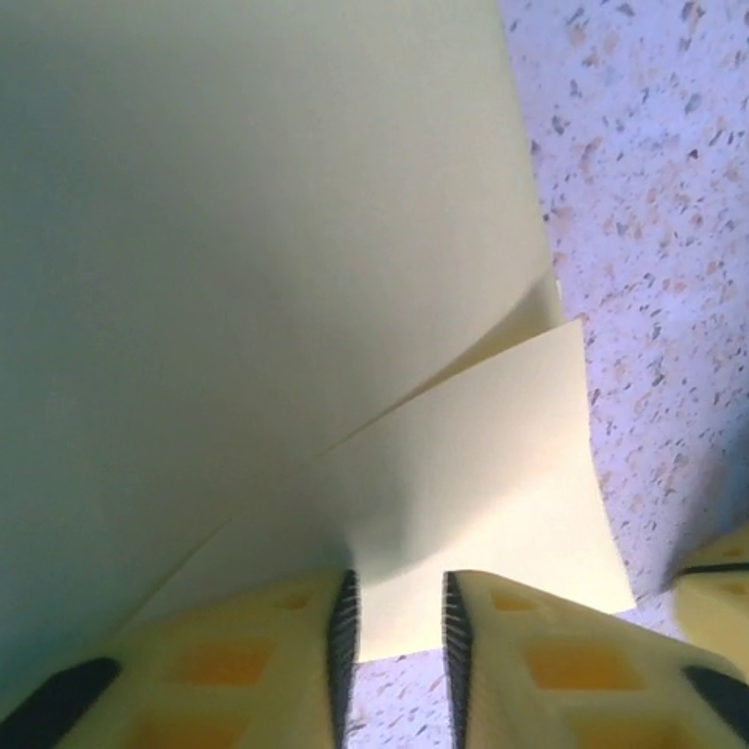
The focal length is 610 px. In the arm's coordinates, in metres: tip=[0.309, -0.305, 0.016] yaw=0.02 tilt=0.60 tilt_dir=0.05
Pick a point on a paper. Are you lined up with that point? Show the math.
Paper: at (473, 476)
Where the gripper would land if it went straight down: (381, 576)
Offset right in the image ~ 0.017 m
Offset up in the image ~ 0.013 m
Image right, in the arm's axes = (cos(yaw), sin(yaw)) = (cos(0.02), sin(0.02)) = (1.000, 0.020)
Image up, in the arm's axes = (-sin(yaw), cos(yaw)) = (-0.020, 1.000)
Move = offset right * image right + offset up * image up = 0.017 * (1.000, 0.020) + 0.013 * (-0.020, 1.000) = (0.017, 0.013) m
Goal = tip + move = (0.309, -0.305) + (0.017, 0.013) = (0.326, -0.292) m
Length of the move = sqrt(0.017**2 + 0.013**2) = 0.021 m
Lined up (within 0.02 m)? 0.021 >= 0.02, so no
